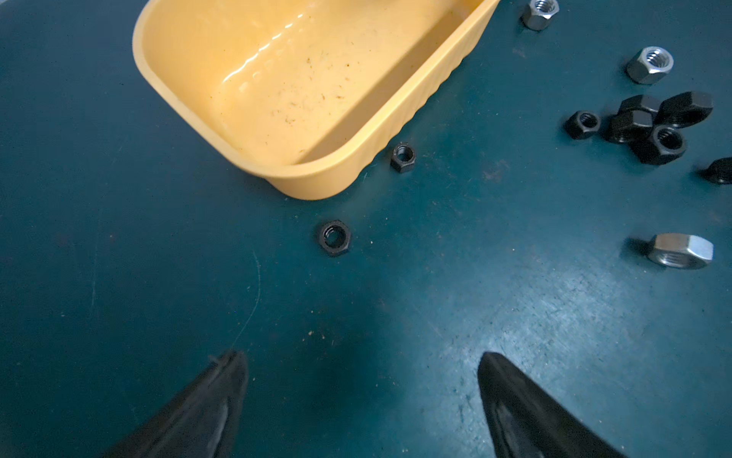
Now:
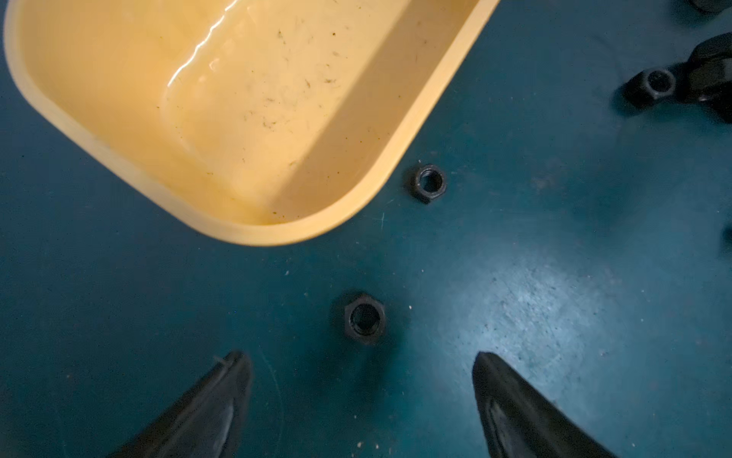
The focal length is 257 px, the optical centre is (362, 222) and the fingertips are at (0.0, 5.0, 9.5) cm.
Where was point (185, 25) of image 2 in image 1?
[240, 45]
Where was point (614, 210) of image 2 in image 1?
[541, 206]
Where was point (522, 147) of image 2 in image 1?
[480, 148]
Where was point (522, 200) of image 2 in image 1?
[472, 185]
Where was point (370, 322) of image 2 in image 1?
[338, 239]
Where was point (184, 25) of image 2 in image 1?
[239, 45]
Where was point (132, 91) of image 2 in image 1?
[197, 79]
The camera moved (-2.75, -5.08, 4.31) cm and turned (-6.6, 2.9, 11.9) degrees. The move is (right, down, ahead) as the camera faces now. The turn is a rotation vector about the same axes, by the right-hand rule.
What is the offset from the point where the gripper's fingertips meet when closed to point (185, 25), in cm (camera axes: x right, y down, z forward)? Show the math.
Match in image 1: (240, 45)
Lens distortion: small, but non-square pixels can throw off triangulation
Estimated depth ~ 15.3 cm
Right of the camera ~ -10.6 cm
Down from the camera ~ -11.0 cm
From the fingertips = (right, down, depth) - fingertips = (-10.6, -11.0, 15.3) - (0.0, 5.0, 9.5) = (-10.6, -16.0, 5.8) cm
Between the fingers? no
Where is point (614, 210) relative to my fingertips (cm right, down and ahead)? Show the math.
Match in image 1: (541, 206)
Lens distortion: small
With the camera's turn undone = (541, 206) rotated by (6.6, -2.9, -11.9) degrees = (516, 142)
Shift in x = 516 - 614 = -98 px
Pixels from centre = 516 - 362 = 154 px
Depth = (focal length * move right - pixels from centre * move ahead) / shift = (257 * (-2.75) - 154 * 4.31) / (-98) = (-706.75 - 663.74) / (-98) = -1370.49 / (-98) = 14.0 cm
Right of the camera = (x - centre x) * depth / focal length = (614 - 362) * 14.0 / 257 = 13.7 cm
Down from the camera = (y - centre y) * depth / focal length = (210 - 222) * 14.0 / 257 = -0.7 cm
From the fingertips = (right, down, depth) - fingertips = (13.7, -0.7, 14.0) - (0.0, 5.0, 9.5) = (13.7, -5.7, 4.5) cm
Between the fingers? no
